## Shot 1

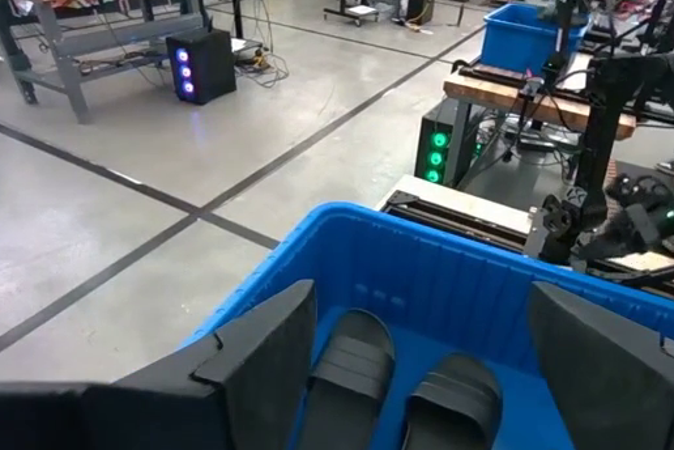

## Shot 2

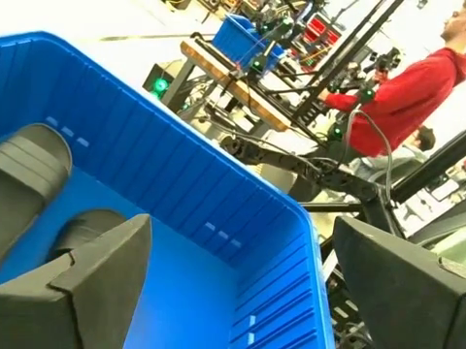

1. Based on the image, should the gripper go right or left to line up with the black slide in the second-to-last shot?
right
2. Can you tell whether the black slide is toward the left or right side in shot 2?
left
